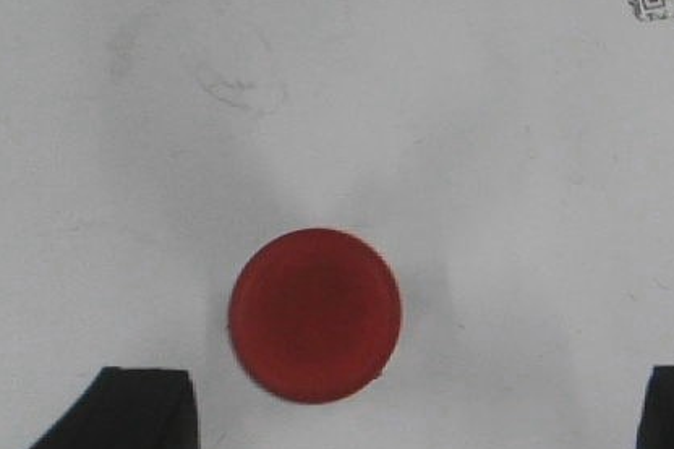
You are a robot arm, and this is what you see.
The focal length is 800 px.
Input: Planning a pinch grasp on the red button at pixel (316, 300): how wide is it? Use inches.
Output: roughly 1.5 inches
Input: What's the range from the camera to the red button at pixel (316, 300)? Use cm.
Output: roughly 18.1 centimetres
